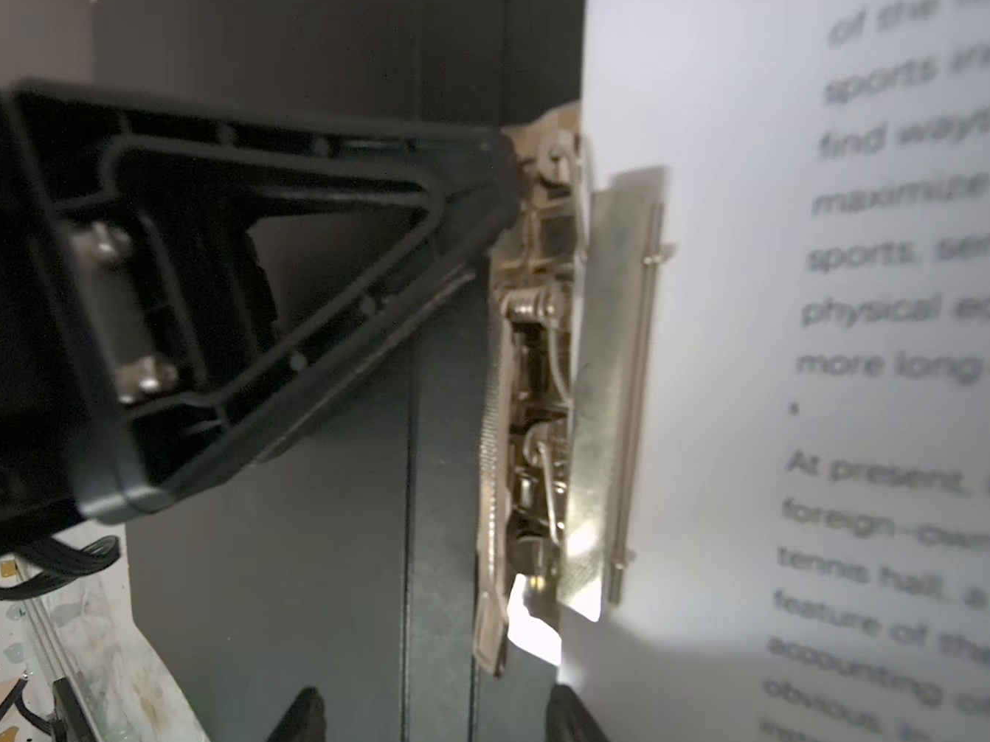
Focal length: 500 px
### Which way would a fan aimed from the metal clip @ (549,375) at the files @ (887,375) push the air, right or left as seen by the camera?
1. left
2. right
2

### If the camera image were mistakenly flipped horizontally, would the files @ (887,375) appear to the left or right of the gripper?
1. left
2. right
1

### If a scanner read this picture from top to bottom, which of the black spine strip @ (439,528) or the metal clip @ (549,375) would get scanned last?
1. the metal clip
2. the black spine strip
2

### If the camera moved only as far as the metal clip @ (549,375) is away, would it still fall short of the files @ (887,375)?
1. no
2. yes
1

